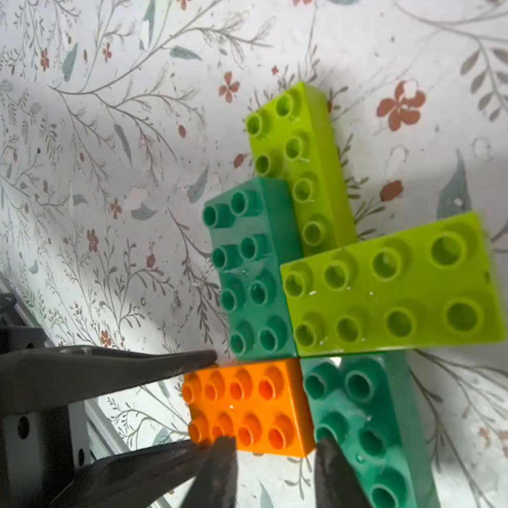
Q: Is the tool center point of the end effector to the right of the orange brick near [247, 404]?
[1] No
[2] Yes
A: [2]
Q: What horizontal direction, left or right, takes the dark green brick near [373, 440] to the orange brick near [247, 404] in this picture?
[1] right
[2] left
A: [2]
